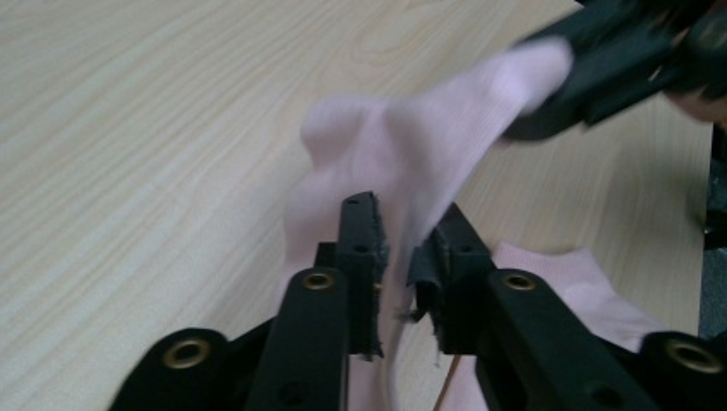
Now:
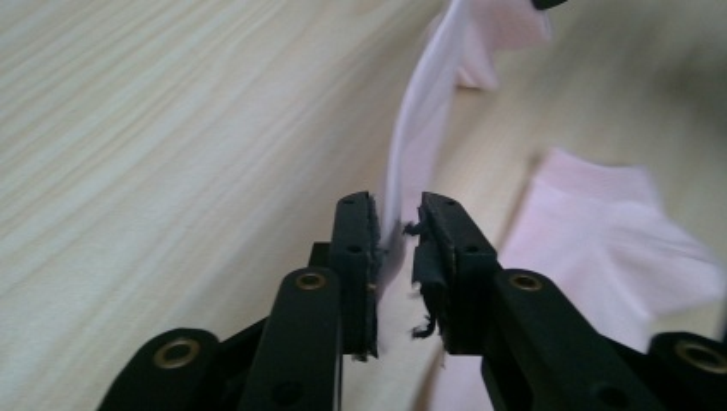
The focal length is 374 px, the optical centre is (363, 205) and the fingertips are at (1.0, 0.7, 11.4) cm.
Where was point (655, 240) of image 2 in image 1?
[611, 321]
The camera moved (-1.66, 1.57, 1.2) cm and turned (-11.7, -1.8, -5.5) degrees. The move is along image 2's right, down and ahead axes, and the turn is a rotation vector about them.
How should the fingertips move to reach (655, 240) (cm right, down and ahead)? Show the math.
In image 1: (611, 321)
Lens distortion: small
Without the rotation = (611, 321) rotated by (11.7, 1.8, 5.5) degrees = (608, 266)
Shift in x = 608 - 655 = -47 px
Pixels from centre = 608 - 363 = 245 px
Depth = (focal length · move right - pixels from centre · move ahead) / shift = (374 · (-1.66) - 245 · 1.2) / (-47) = (-620.84 - 294) / (-47) = -914.84 / (-47) = 19.5 cm
Right of the camera ≈ 15.4 cm
Down from the camera ≈ 1.8 cm
From the fingertips = (right, down, depth) - fingertips = (15.4, 1.8, 19.5) - (1.0, 0.7, 11.4) = (14.4, 1.1, 8.1) cm
Would closing now pinch that exact spot? no
